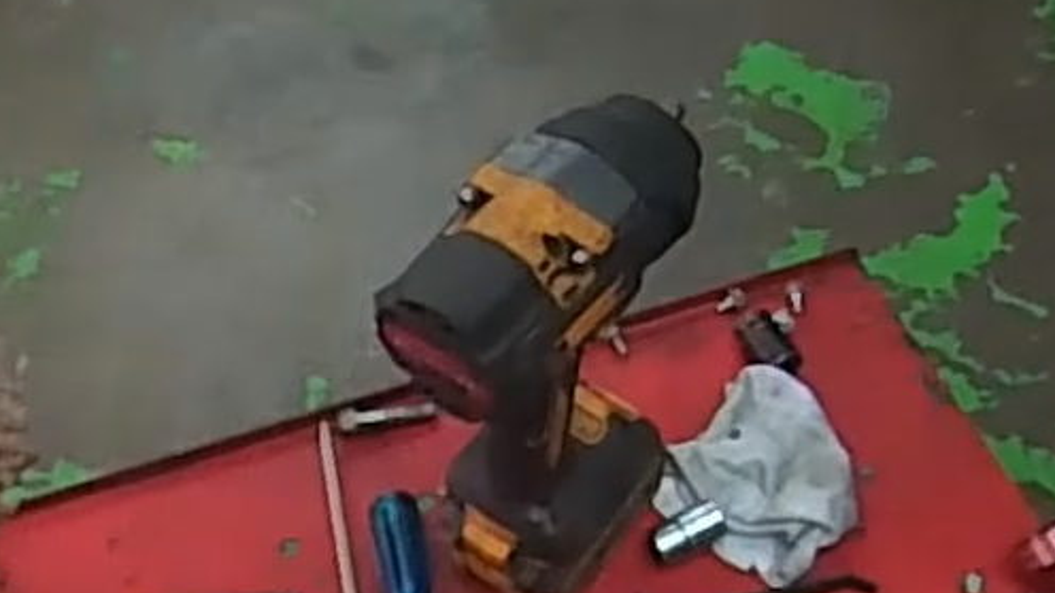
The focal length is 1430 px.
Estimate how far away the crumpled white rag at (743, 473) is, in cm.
78.4
